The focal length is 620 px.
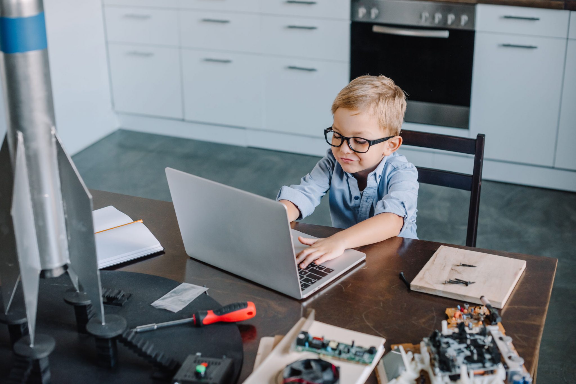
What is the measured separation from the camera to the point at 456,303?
1079mm

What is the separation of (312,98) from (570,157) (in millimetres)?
1398

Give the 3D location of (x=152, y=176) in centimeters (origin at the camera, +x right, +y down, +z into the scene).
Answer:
(-76, -9, 343)

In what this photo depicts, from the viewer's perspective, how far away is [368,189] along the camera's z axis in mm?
1597

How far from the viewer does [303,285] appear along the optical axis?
1143 mm

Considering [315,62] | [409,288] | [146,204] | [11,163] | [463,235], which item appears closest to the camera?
[11,163]

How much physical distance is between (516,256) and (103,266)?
32.8 inches

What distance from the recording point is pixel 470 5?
302cm

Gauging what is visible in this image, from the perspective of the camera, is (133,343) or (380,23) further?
(380,23)

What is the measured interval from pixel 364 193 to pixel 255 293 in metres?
0.57

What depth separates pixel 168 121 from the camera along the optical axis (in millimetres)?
3994

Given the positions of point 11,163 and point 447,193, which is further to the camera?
point 447,193

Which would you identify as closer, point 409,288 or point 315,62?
point 409,288

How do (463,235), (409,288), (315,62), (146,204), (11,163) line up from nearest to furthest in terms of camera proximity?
1. (11,163)
2. (409,288)
3. (146,204)
4. (463,235)
5. (315,62)

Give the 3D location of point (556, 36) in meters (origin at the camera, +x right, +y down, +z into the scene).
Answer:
(1.28, -0.74, 2.93)

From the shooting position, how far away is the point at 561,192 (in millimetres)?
3217

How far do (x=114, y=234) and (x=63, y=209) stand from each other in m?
0.47

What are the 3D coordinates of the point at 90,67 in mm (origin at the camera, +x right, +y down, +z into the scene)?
(-1217, -765, 3799)

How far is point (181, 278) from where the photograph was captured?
119 centimetres

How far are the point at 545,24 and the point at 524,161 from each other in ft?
2.28

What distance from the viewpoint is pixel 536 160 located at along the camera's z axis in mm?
3184

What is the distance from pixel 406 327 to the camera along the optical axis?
102 centimetres

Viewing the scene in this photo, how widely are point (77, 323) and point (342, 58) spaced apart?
263 centimetres
